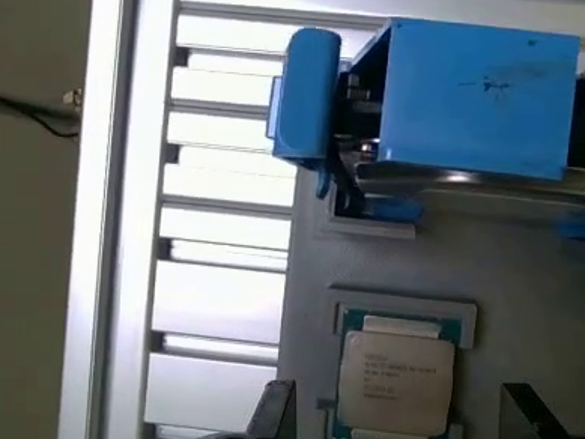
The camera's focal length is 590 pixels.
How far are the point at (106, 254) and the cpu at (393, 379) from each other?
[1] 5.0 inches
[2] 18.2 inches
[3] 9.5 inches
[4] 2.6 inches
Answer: 1
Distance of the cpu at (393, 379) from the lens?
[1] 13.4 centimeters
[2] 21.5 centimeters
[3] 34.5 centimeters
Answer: 2
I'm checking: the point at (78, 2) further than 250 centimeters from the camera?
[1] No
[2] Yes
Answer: 1
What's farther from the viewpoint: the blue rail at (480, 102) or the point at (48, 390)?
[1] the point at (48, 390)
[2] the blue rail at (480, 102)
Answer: 1
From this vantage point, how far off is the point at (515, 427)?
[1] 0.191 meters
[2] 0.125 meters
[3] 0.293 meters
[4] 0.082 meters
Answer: 2
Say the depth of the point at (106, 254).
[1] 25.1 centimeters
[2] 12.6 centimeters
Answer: 1
